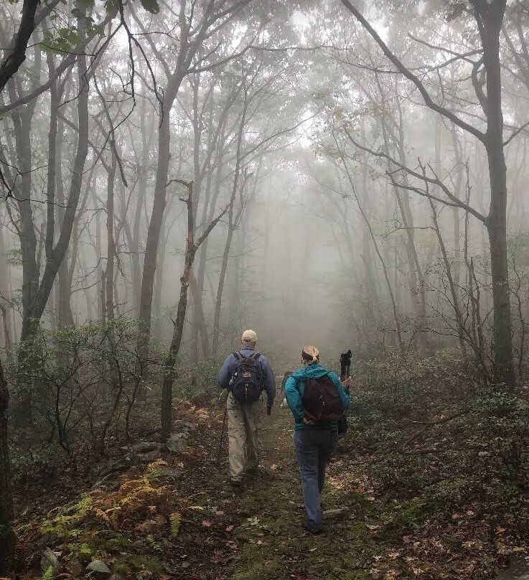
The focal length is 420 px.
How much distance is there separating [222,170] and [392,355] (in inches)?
815

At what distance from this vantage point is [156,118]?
23891mm

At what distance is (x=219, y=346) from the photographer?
2120 centimetres

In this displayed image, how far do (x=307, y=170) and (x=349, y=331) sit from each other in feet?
43.3

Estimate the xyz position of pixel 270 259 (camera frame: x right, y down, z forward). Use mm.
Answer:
(738, -3485, 47562)

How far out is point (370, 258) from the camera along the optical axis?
25.3 metres

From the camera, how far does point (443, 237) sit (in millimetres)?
31250

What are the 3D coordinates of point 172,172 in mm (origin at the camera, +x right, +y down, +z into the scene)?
(-6030, -7703, 27328)

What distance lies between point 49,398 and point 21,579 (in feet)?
16.3

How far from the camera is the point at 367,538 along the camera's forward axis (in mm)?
4293

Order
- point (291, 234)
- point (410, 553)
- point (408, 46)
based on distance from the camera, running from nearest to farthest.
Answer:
point (410, 553) < point (408, 46) < point (291, 234)

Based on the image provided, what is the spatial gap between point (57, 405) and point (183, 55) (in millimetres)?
9601

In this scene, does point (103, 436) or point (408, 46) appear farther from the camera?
point (408, 46)

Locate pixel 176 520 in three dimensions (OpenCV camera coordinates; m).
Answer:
(-0.92, 2.42, 4.38)

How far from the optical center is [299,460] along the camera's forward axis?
4.83 m

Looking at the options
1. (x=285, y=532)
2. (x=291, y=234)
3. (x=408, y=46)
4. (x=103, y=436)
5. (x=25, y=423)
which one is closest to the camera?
(x=285, y=532)

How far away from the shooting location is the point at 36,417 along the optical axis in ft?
27.0

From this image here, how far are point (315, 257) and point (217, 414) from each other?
44.9 m

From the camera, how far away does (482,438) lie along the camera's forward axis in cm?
560

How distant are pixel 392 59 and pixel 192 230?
4.70 m

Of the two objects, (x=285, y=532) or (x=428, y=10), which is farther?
(x=428, y=10)

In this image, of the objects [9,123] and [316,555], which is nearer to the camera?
[316,555]

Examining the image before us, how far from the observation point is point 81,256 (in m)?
42.0
